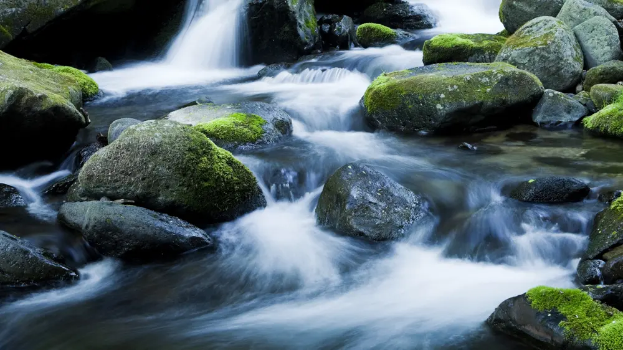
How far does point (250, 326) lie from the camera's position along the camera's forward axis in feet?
15.0

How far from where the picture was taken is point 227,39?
630 inches

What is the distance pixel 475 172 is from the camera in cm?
737

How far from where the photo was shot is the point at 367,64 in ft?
44.2

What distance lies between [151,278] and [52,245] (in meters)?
1.28

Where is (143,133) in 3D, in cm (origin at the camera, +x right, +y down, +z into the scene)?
(-190, -47, 599)

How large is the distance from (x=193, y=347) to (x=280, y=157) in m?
4.23

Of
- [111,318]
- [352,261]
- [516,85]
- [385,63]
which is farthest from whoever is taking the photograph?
[385,63]

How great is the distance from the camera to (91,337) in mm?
4348

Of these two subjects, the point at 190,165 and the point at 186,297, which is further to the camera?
the point at 190,165

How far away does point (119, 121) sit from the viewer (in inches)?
309

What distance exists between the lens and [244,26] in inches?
623

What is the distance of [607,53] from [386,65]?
4.83m

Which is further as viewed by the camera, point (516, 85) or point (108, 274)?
point (516, 85)

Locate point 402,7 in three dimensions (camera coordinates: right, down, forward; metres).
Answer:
(3.21, -5.89, 18.61)

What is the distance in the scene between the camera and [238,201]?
21.3 ft

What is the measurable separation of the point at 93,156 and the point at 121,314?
2.28 metres

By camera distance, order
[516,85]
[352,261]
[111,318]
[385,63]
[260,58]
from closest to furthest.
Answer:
[111,318]
[352,261]
[516,85]
[385,63]
[260,58]

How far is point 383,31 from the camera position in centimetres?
1579

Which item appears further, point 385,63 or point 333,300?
point 385,63

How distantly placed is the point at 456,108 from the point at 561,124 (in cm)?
214

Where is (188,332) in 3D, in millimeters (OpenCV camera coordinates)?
(-1029, 1320, 4418)

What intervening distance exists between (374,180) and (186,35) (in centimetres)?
1221
